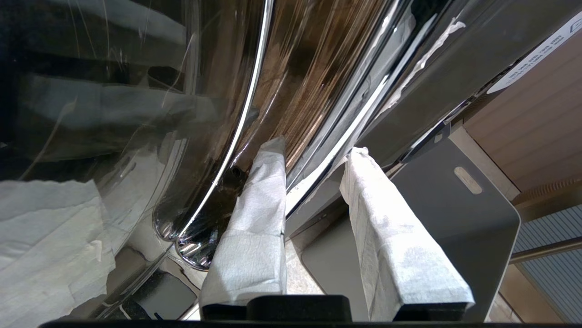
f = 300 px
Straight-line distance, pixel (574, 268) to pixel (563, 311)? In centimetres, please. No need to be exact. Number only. 16
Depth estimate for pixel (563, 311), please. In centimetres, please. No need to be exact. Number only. 83
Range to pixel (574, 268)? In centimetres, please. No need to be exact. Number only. 76
